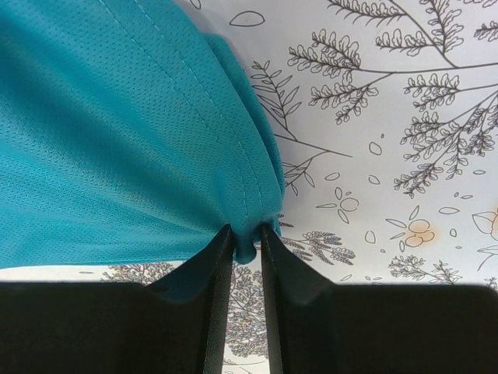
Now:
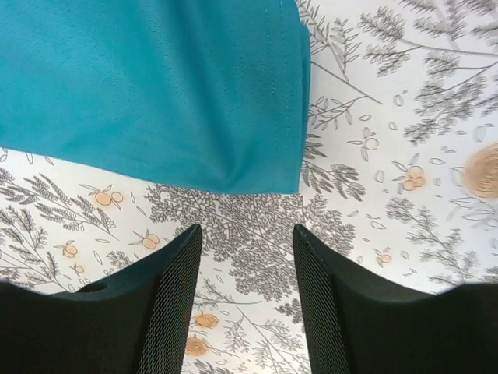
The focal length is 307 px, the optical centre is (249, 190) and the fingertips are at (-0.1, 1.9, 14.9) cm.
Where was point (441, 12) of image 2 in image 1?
[415, 17]
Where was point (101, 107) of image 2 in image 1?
[22, 217]
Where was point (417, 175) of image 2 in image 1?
[422, 229]
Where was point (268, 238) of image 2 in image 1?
[250, 310]
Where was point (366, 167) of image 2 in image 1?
[348, 230]
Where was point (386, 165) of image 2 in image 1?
[376, 224]
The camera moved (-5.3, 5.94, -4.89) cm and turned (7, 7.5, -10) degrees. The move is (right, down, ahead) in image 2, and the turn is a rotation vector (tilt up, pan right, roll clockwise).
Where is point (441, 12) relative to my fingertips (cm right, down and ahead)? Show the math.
Match in image 1: (415, 17)
Lens distortion: small
With the camera's turn undone = (415, 17) rotated by (-7, -7.5, 10) degrees = (380, 96)
Shift in y = 96 - 12 = 84 px
Pixels from centre = 96 - 190 = -94 px
Depth = (focal length * move down - pixels from centre * move ahead) / shift = (307 * 5.94 - (-94) * (-4.89)) / 84 = (1823.58 - 459.66) / 84 = 1363.92 / 84 = 16.2 cm
Right of the camera ≈ 10.3 cm
Down from the camera ≈ -9.5 cm
From the fingertips = (right, down, depth) - fingertips = (10.3, -9.5, 16.2) - (-0.1, 1.9, 14.9) = (10.4, -11.4, 1.3) cm
Between the fingers? no
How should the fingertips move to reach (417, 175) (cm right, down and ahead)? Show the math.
Match in image 1: (422, 229)
Lens distortion: small
With the camera's turn undone = (422, 229) rotated by (-7, -7.5, 10) degrees = (364, 290)
Shift in y = 290 - 175 = 115 px
Pixels from centre = 290 - 190 = 100 px
Depth = (focal length * move down - pixels from centre * move ahead) / shift = (307 * 5.94 - 100 * (-4.89)) / 115 = (1823.58 - (-489)) / 115 = 2312.58 / 115 = 20.1 cm
Right of the camera = (x - centre x) * depth / focal length = (417 - 249) * 20.1 / 307 = 11.0 cm
Down from the camera = (y - centre y) * depth / focal length = (175 - 190) * 20.1 / 307 = -1.0 cm
From the fingertips = (right, down, depth) - fingertips = (11.0, -1.0, 20.1) - (-0.1, 1.9, 14.9) = (11.1, -2.9, 5.2) cm
Between the fingers? no
